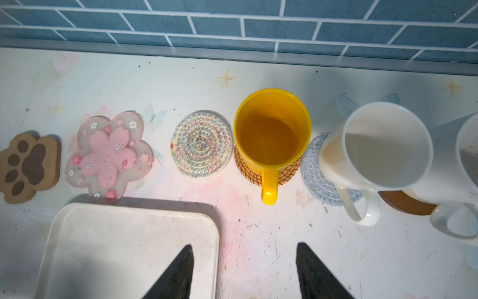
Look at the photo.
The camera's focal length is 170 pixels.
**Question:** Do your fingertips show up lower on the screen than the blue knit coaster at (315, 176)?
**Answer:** Yes.

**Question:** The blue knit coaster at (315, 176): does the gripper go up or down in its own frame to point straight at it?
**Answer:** Move down.

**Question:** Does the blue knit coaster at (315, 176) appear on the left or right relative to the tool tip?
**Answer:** The answer is right.

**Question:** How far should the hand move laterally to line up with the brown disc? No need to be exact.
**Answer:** Probably 0.23 m right.

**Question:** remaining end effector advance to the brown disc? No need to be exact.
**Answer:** Roughly 0.12 m ahead of the tips.

